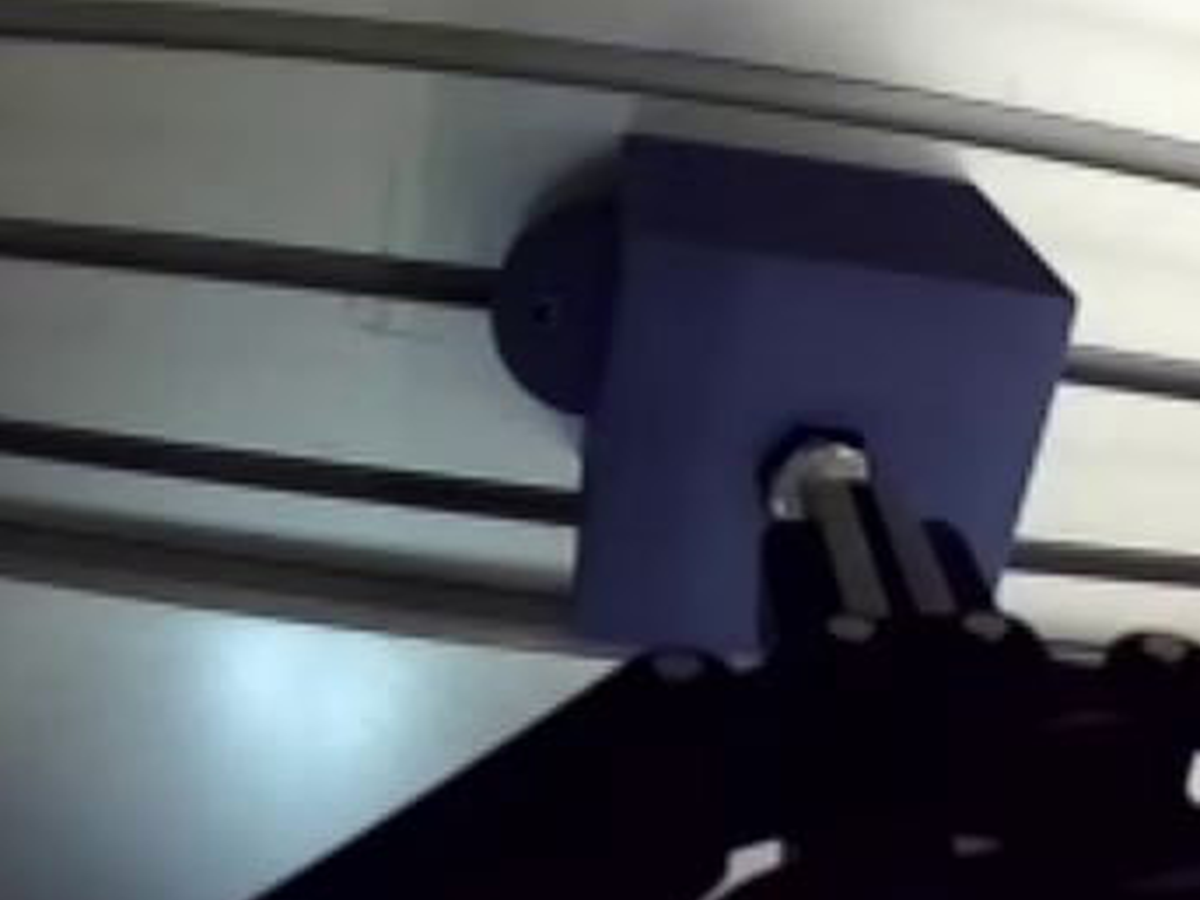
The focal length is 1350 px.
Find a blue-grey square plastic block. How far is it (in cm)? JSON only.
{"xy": [844, 302], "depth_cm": 21.0}
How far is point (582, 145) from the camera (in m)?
0.270
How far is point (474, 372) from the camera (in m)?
0.290
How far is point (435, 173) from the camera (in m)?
0.271
